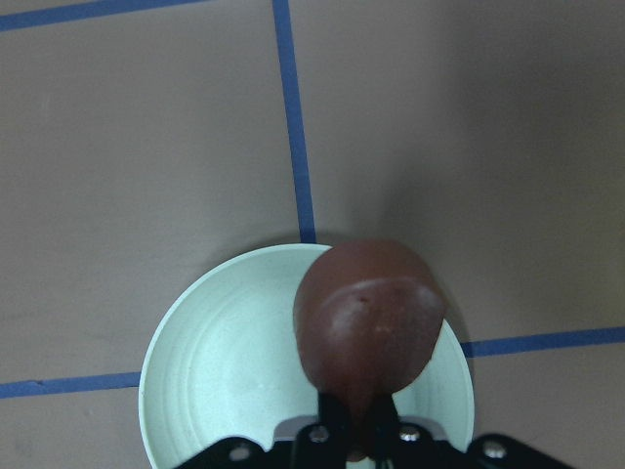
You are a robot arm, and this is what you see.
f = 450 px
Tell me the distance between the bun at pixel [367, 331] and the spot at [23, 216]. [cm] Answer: around 27.3 centimetres
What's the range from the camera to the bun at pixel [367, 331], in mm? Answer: around 124 millimetres
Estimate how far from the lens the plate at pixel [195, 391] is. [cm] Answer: around 29.4 centimetres
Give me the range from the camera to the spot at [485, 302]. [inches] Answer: around 11.2 inches
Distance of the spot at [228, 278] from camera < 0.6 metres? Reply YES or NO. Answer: YES
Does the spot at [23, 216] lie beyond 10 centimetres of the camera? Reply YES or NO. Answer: YES
